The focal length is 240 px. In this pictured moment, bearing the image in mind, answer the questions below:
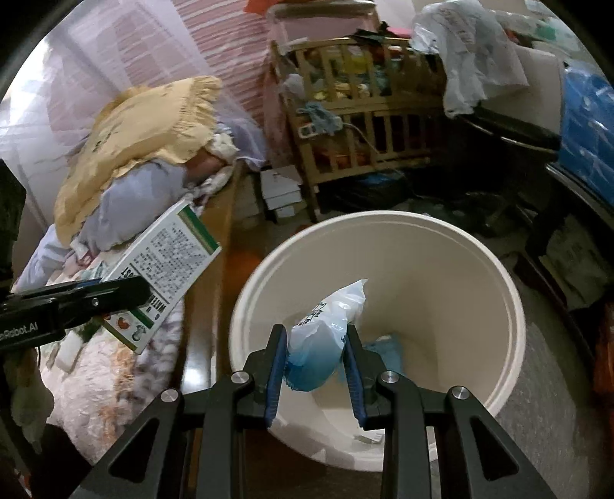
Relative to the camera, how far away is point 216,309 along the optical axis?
0.749 feet

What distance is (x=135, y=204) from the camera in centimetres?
38.1

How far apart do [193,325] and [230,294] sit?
0.064 meters

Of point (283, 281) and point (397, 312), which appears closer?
point (283, 281)

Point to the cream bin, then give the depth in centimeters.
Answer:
(510, 307), 14.9 centimeters

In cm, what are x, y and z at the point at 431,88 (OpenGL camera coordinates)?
(53.8, 81.2, -69.9)

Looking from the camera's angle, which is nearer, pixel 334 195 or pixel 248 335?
pixel 248 335

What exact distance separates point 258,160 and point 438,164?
85.9cm

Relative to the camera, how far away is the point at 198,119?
406 millimetres

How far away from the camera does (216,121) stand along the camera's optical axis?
44.5 cm

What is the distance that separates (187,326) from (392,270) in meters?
0.262

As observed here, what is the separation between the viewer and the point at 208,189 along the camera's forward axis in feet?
1.473

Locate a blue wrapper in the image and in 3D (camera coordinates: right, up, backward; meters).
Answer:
[326, 334], at (0.008, -0.029, -0.107)

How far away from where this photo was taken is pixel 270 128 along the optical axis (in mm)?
1260

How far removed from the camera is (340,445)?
125 millimetres

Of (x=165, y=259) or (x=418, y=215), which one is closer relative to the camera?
(x=165, y=259)

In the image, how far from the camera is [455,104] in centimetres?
51.9

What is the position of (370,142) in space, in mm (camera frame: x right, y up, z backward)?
(262, 554, -875)

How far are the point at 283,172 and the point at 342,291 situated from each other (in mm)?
1191
